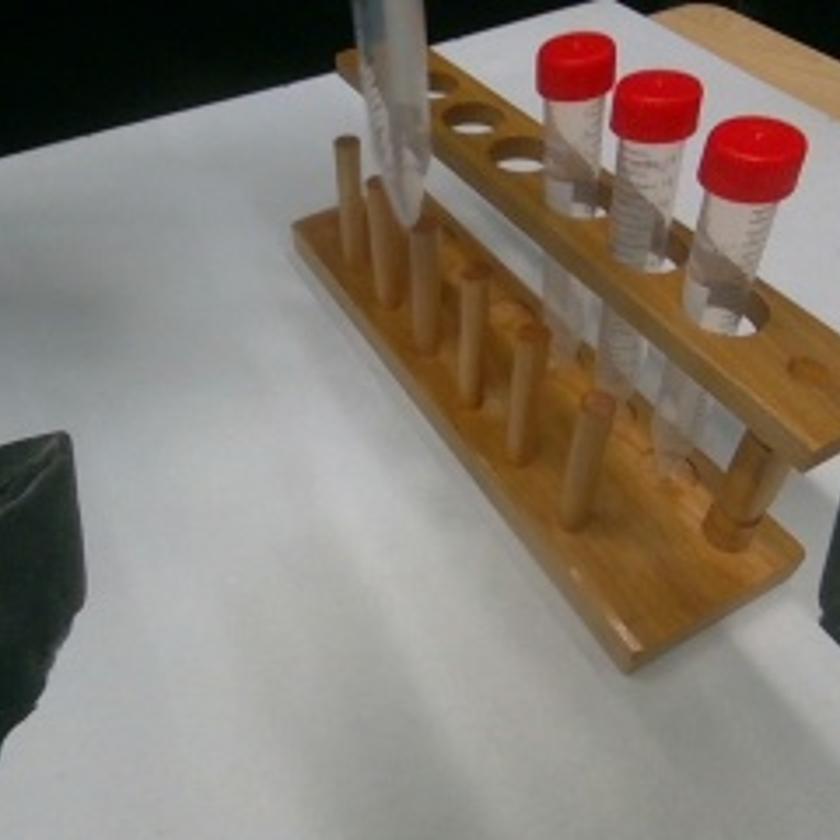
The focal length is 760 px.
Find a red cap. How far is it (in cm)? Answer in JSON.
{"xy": [754, 159], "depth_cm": 16.4}
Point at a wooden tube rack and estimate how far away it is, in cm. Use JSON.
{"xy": [659, 551], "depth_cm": 23.3}
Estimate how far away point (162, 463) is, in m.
0.285
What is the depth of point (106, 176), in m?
0.419
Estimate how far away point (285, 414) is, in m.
0.298
